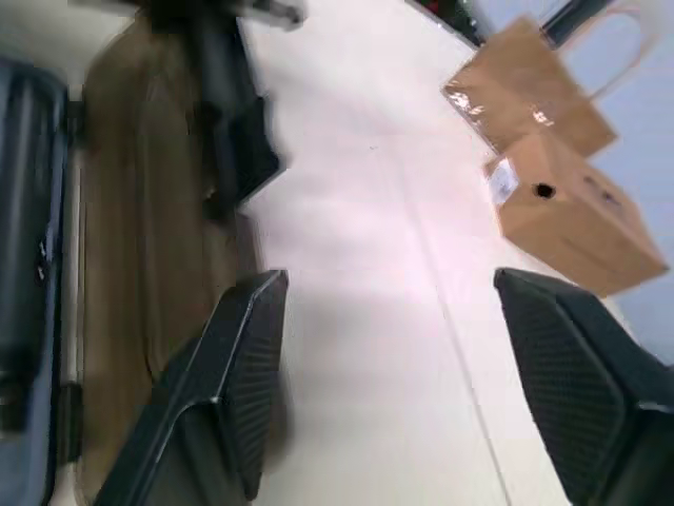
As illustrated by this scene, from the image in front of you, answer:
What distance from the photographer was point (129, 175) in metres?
0.179

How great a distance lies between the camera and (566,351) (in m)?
0.069

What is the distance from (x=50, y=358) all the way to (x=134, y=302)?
0.035m

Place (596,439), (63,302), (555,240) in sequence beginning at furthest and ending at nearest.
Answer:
(555,240) > (63,302) > (596,439)

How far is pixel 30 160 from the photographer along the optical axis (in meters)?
0.183

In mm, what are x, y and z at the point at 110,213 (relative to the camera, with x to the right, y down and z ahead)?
(-99, -17, 185)

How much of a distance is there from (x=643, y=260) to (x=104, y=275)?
0.559m

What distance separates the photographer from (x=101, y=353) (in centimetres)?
16.3

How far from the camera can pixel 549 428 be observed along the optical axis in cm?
7.6

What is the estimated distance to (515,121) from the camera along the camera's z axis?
564 millimetres

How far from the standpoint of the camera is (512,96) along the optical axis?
1.792 feet

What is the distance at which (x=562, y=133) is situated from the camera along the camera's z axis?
56.3 cm

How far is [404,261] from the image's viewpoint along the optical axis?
0.340 meters

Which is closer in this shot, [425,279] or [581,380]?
[581,380]

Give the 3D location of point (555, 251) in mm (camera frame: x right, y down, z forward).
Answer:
(265, -1, 488)

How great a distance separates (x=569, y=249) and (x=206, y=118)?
0.474 meters

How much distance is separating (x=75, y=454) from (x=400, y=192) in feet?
1.046

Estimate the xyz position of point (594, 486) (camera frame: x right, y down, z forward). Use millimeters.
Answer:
(40, 36, 63)

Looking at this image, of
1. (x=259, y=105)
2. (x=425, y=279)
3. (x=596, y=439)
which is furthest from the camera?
(x=425, y=279)

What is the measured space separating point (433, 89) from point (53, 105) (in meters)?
0.489

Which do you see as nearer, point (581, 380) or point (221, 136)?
point (581, 380)

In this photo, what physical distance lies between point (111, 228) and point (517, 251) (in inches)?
16.94
